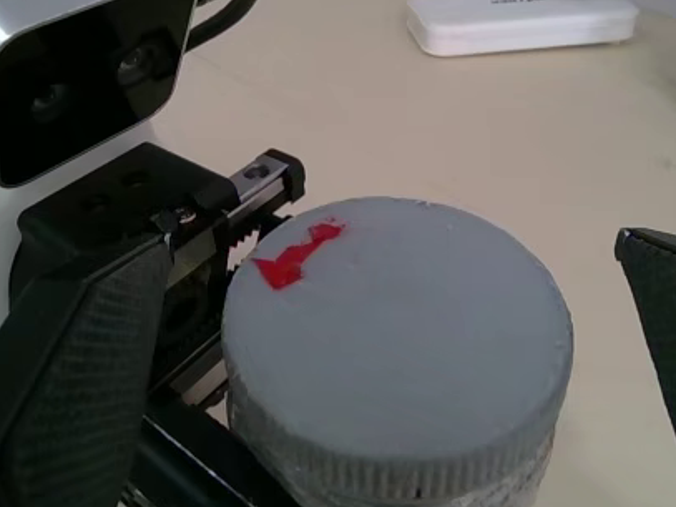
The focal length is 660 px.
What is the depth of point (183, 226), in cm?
13.0
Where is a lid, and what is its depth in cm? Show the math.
Position in the image: (399, 336)
Endpoints: (225, 349), (572, 349)
Apparent size = 572 - 225 = 347 px
Real size: about 5.1 cm
Depth = focal length * real size / apparent size = 660 * 5.1 / 347 = 9.7 cm
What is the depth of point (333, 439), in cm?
8.6
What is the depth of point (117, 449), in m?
0.08
